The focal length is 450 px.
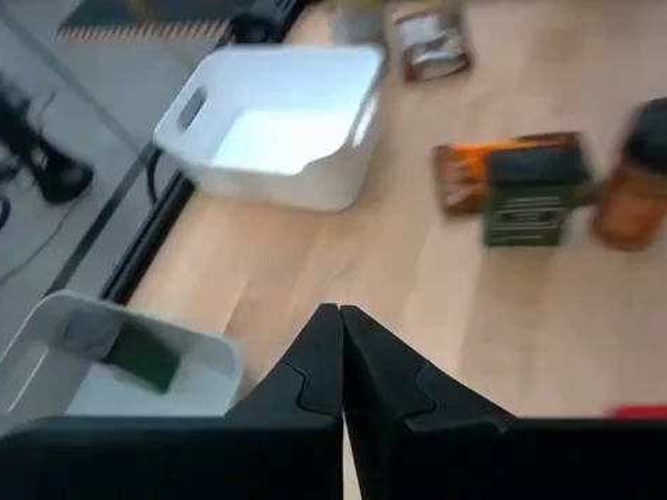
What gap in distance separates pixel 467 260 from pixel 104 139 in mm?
2098

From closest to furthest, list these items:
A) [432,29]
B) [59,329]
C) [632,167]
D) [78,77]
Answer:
[632,167]
[59,329]
[432,29]
[78,77]

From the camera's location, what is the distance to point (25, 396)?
33.0cm

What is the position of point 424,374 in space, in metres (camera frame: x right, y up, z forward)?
(0.014, -0.019, 0.071)

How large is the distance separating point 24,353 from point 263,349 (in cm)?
18.5

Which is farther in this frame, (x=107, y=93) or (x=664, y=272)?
(x=107, y=93)

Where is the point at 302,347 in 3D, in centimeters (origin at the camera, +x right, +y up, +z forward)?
(-0.6, -1.7, 8.0)

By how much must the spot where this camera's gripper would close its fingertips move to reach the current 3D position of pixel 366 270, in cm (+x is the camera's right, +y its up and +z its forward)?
(2.6, 0.3, 27.4)

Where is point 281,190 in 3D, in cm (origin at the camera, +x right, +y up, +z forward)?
(-4.8, 5.4, 41.0)

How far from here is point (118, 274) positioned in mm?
416

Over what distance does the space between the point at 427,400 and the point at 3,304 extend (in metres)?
2.01

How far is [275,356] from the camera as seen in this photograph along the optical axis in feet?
1.18

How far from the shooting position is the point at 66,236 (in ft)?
5.66

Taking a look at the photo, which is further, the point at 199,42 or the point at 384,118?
the point at 199,42

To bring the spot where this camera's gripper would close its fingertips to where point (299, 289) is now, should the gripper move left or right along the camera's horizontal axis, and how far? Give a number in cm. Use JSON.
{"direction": "left", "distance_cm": 3.1}

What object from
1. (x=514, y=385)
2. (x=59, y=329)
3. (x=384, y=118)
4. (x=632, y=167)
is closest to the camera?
(x=632, y=167)

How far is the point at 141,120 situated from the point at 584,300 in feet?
6.92

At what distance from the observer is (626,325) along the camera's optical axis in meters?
0.32

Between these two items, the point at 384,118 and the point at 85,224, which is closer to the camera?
the point at 384,118

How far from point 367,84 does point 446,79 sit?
13.9 cm

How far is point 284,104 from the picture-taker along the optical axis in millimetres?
488

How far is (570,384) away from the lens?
1.000 ft

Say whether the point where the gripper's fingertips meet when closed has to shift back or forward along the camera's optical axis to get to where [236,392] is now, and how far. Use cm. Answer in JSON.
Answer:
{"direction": "forward", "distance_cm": 15.5}

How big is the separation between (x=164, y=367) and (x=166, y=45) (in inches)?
96.48

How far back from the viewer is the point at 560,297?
337 mm

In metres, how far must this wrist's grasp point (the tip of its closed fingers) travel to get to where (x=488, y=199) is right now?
0.24

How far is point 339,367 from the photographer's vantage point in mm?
74
